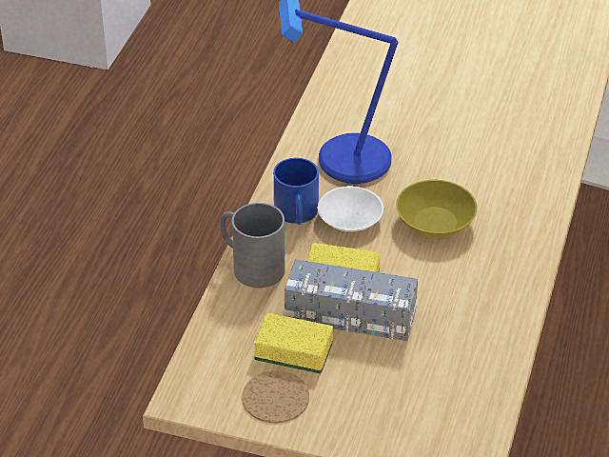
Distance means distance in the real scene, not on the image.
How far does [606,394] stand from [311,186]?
125.8cm

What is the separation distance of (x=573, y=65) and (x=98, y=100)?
176.5 cm

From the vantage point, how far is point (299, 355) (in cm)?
234.7

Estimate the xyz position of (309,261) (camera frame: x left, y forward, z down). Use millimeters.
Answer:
(-8, 2487, 52)

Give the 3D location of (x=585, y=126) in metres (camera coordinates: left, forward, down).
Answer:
(-0.500, 2.802, -0.182)

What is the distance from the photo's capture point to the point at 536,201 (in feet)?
8.700

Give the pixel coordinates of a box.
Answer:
(351, 299)

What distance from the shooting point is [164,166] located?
413.2 cm

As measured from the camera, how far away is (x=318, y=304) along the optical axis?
240.1cm

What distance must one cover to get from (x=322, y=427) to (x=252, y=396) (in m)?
0.116

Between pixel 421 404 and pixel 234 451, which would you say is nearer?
pixel 421 404

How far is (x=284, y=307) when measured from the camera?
242.4cm

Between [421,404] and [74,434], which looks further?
[74,434]

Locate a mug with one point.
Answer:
(296, 189)

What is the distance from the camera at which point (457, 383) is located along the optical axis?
7.702 feet

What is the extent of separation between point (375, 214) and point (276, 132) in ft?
5.425

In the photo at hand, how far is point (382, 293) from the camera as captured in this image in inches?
94.13

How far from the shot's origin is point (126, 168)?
4123mm

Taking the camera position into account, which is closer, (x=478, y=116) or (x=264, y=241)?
(x=264, y=241)
